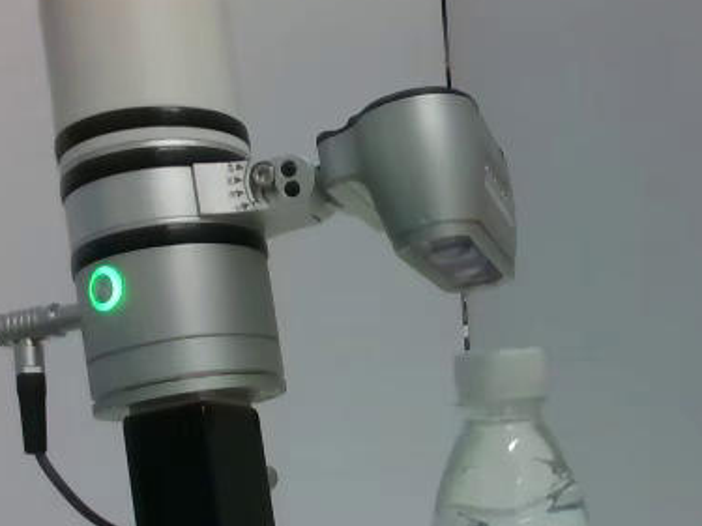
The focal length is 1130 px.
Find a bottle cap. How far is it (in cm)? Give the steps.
Position in the image: (508, 375)
Opposite edges: (455, 380), (545, 373)
Apparent span = √((545 - 455)² + (380 - 373)²) = 90 px
Physical span ≈ 3.1 cm
Depth = focal length × physical span / apparent span = 1130 × 3.1 / 90 = 38.9 cm
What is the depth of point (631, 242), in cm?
79.3
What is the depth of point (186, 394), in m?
0.321
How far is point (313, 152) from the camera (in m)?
0.899
